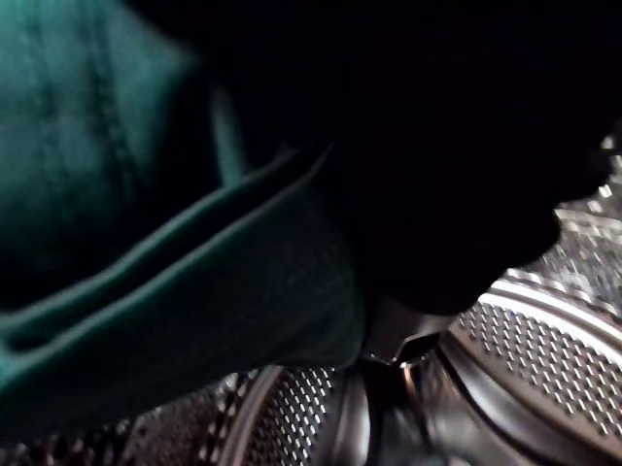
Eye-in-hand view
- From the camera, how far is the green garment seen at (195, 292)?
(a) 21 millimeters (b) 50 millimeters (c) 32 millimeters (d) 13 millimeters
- (b) 50 millimeters
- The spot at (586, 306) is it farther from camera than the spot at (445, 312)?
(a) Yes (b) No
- (a) Yes
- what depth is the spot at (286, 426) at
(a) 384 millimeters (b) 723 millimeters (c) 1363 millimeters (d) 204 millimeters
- (a) 384 millimeters
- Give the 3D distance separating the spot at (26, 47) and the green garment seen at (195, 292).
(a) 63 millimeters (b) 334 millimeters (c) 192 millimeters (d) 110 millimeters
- (a) 63 millimeters
